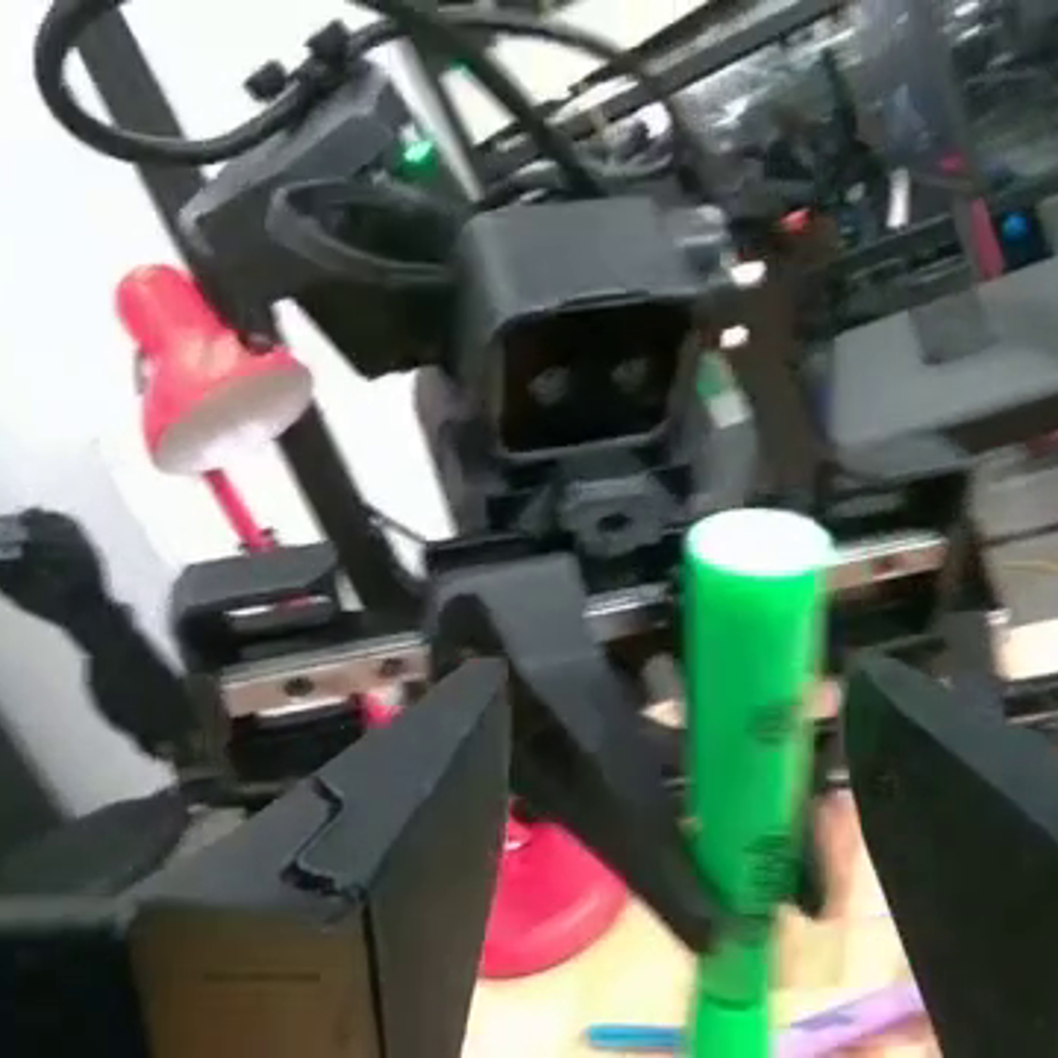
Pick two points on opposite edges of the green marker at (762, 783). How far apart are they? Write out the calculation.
True span ≈ 1.8 cm
Opposite edges: (689, 783), (806, 783)
Span in pixels = 806 - 689 = 117 px
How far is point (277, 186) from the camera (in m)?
0.23
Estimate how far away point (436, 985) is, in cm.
7.5
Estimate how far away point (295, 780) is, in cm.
20.8
